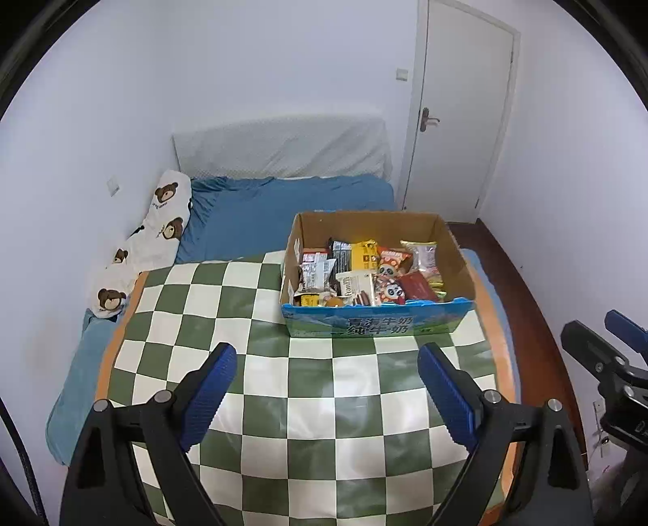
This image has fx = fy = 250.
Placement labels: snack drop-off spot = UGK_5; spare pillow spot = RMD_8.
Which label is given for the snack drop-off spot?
The snack drop-off spot is labelled UGK_5.
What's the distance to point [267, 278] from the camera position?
50.5 centimeters.
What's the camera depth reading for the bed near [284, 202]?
145.0 centimeters.
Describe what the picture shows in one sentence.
A cardboard box of packaged snacks sits on a green-and-white checked cloth on a bed in a small white-walled room, with dark robot gripper jaws in the foreground.
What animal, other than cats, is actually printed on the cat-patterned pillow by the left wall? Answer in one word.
Bears
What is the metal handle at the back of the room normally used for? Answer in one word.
Opening
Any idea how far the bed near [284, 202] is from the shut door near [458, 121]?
133.8 centimeters.
